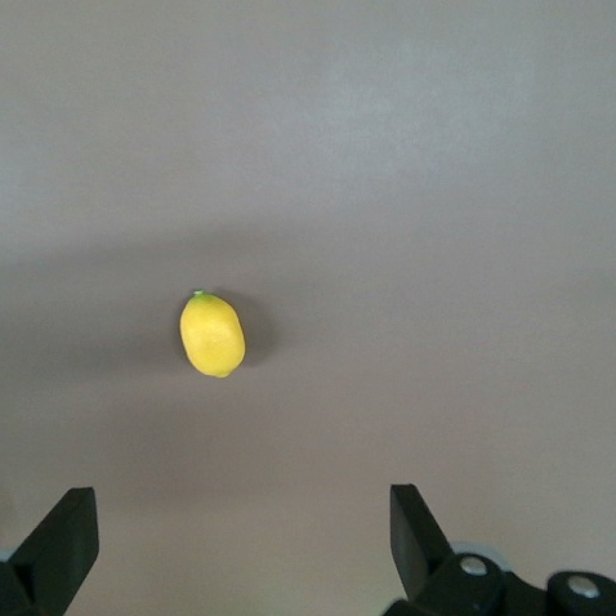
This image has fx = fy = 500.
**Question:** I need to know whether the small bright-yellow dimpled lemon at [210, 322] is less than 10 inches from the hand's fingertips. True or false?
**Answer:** False.

